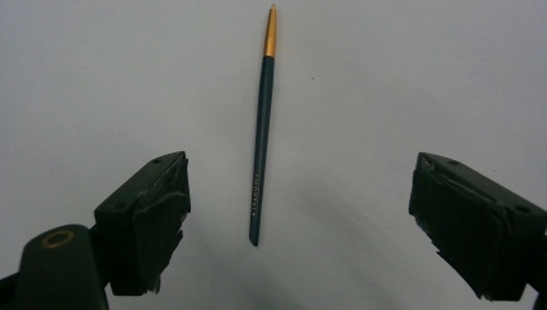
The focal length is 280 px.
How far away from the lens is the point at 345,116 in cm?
16.6

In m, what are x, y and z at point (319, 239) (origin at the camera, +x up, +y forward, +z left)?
(-0.046, 0.152, -0.025)

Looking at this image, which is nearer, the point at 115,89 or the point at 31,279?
the point at 31,279

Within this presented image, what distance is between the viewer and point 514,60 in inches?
6.59

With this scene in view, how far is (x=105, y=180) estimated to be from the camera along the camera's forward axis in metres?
0.166

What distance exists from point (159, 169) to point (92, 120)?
0.125 m

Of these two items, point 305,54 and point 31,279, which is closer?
point 31,279

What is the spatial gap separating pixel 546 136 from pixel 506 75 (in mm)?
41

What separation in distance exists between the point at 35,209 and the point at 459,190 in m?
0.212

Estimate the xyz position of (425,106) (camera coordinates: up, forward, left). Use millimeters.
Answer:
(28, 165, -90)

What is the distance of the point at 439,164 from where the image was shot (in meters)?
0.082

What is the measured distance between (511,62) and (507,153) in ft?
0.186

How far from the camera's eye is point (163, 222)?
7.7 centimetres

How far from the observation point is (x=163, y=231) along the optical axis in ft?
0.253

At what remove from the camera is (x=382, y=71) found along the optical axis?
0.562 ft

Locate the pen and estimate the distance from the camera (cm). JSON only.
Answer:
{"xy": [262, 136], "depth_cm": 16.3}

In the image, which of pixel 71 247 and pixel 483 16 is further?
pixel 483 16

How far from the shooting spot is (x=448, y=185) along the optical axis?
0.076 meters
